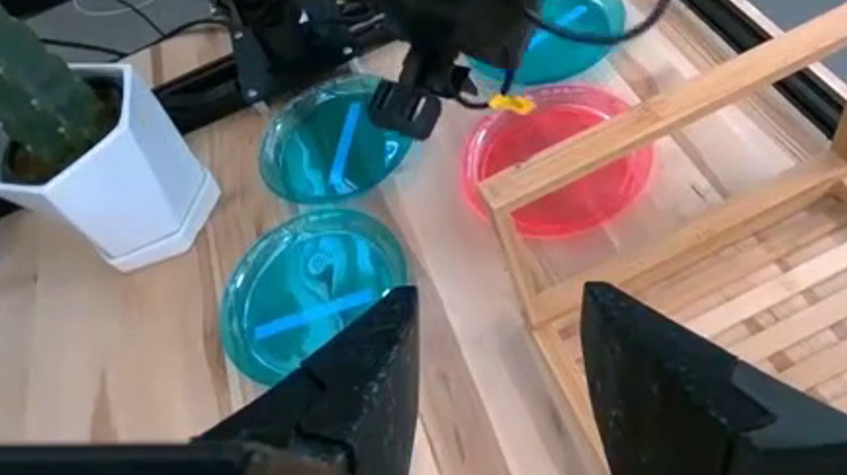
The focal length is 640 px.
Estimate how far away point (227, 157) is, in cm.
64.0
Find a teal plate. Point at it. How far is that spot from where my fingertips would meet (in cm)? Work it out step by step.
Where the fingertips would meet: at (503, 310), depth ≈ 10.9 cm
Teal plate: at (323, 266), depth ≈ 52.9 cm
Forward = object depth − fingertip depth = 52.9 − 10.9 = 42.0 cm
Right of the fingertips ≈ -10.9 cm
Down from the fingertips ≈ 3.5 cm
Straight-line distance = √(forward² + right² + down²) = √(42.0² + (-10.9)² + 3.5²) = 43.5 cm
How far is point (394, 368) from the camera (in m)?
0.076
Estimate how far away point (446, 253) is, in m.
0.508
